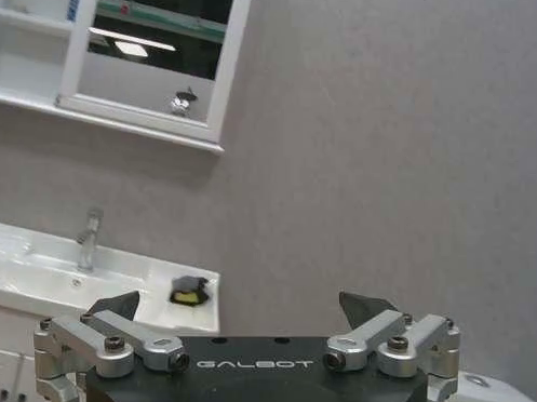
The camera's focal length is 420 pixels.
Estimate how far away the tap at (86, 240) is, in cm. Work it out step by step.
True size ≈ 19.5 cm
Endpoints: (81, 272), (93, 208)
Size in the image = √((93 − 81)² + (272 − 208)²) = 65 px
Distance = focal length × true size / size in the image = 420 × 19.5 / 65 = 126.0 cm
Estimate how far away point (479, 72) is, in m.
1.299
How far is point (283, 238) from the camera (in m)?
1.328
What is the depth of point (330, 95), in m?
1.305
